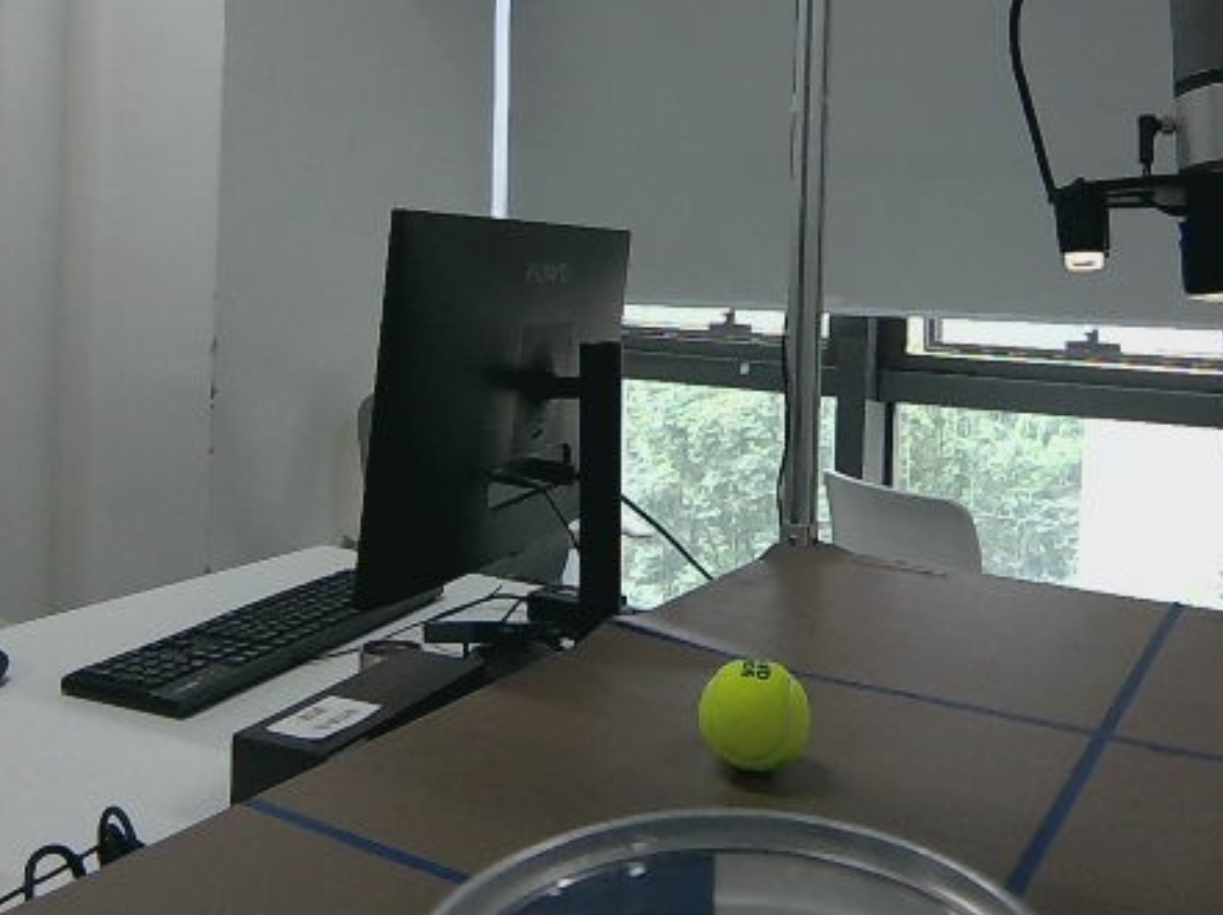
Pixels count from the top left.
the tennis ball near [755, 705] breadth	0.066 metres.
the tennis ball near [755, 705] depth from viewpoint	0.781 metres.
